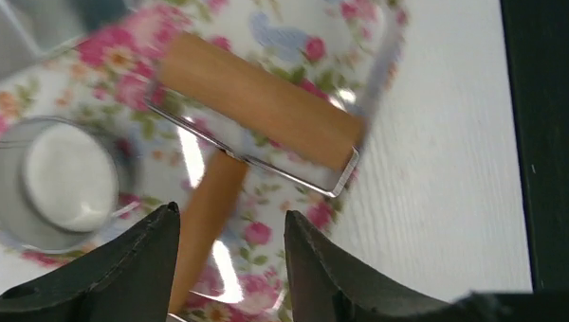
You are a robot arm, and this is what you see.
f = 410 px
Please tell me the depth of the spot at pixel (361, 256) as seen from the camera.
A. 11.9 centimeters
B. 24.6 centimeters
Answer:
B. 24.6 centimeters
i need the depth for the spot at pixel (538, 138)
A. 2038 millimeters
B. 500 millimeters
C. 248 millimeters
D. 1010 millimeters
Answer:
C. 248 millimeters
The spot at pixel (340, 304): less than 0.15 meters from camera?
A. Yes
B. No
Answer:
A. Yes
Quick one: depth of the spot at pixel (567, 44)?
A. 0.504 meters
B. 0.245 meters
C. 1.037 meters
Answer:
B. 0.245 meters
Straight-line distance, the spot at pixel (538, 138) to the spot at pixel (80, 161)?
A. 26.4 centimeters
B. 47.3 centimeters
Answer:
A. 26.4 centimeters
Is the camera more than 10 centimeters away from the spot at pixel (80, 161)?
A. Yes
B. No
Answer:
A. Yes
